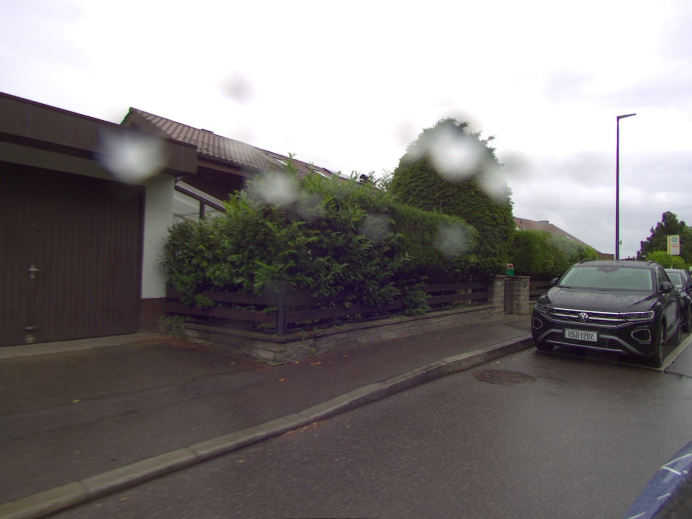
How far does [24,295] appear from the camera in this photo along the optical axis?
17.9ft

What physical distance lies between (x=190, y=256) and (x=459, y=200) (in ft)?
18.6

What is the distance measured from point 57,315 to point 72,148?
2206mm

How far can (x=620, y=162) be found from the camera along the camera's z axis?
19461mm

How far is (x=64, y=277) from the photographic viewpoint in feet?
19.2

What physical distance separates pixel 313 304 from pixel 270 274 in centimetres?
134

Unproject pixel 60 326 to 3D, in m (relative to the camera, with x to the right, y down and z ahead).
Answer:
(-3.94, 0.89, 5.80)

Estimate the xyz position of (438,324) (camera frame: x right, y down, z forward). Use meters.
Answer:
(1.81, 1.23, 8.49)

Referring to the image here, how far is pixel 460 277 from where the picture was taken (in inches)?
370

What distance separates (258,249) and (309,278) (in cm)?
81

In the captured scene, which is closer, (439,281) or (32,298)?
(32,298)

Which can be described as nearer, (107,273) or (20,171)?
(20,171)

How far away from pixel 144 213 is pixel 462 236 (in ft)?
19.1

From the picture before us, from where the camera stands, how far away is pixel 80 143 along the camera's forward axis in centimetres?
544

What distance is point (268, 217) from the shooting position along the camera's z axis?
5875 mm

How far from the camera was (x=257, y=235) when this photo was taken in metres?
5.71

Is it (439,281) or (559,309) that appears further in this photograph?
(439,281)

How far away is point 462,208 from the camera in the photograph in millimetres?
9308

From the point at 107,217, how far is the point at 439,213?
5828 mm

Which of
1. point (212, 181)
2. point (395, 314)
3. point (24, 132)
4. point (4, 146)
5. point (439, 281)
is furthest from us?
point (212, 181)

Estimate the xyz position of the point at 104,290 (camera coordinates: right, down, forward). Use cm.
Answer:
(-360, 45, 627)

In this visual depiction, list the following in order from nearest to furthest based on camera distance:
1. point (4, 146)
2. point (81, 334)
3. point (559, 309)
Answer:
point (4, 146) → point (81, 334) → point (559, 309)

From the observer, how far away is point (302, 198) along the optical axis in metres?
6.03
